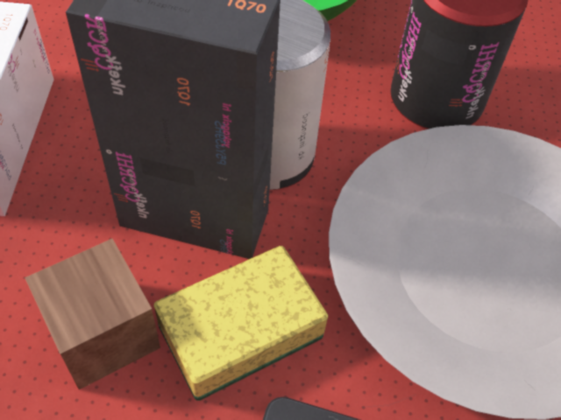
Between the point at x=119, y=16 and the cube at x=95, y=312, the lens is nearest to the point at x=119, y=16.
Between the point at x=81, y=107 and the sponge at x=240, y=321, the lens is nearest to the sponge at x=240, y=321.
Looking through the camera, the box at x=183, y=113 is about 365 mm away.
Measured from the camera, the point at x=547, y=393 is 408 mm away.
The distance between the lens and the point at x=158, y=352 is 427 mm.
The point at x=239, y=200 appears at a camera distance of 415 mm.
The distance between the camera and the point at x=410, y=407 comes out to 415 mm.
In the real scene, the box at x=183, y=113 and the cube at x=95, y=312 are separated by 118 mm, point to point.
